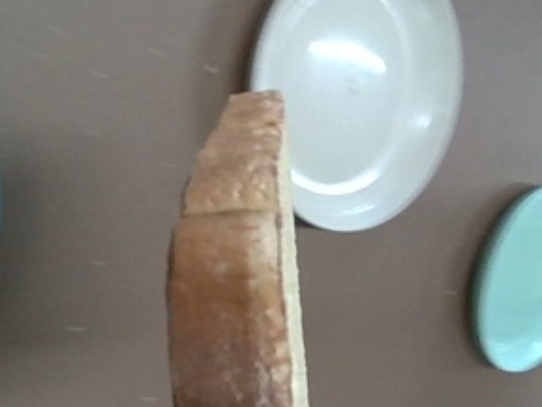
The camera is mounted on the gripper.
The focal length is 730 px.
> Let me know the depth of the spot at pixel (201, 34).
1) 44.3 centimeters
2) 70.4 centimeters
1
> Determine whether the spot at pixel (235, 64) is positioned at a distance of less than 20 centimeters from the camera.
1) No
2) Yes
1
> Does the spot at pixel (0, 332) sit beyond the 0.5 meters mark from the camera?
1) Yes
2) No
2
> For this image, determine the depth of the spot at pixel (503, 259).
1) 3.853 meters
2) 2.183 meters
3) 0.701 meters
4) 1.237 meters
3
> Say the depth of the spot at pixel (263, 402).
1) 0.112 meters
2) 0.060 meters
1
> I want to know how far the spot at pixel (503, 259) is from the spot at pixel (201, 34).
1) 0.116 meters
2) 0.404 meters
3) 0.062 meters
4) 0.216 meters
2
